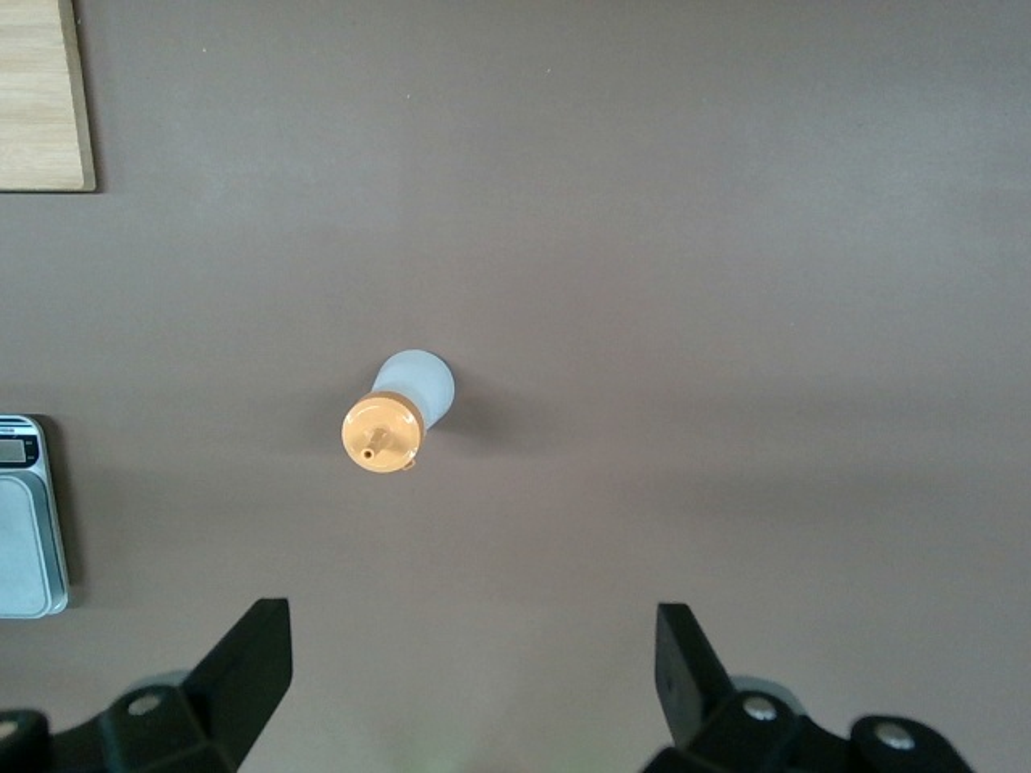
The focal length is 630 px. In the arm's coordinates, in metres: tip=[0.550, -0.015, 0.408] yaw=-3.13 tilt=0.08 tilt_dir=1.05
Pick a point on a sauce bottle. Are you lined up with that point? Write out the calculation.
Sauce bottle: pixel (397, 422)
Where the gripper would land: (521, 372)
Gap right in the picture ≈ -0.078 m
Gap up in the picture ≈ -0.008 m
Picture right, in the arm's axes = (cos(yaw), sin(yaw)) = (cos(-3.13), sin(-3.13)) = (-1.000, -0.012)
Picture up, in the arm's axes = (-sin(yaw), cos(yaw)) = (0.012, -1.000)
Move = gap right × picture right + gap up × picture up = -0.078 × (-1.000, -0.012) + (-0.008) × (0.012, -1.000) = (0.078, 0.009) m
New position = tip + move = (0.550, -0.015) + (0.078, 0.009) = (0.628, -0.006) m
Length of the move = √(0.078² + 0.009²) = 0.079 m
Lined up (within 0.02 m)? 0.079 ≥ 0.02, so no
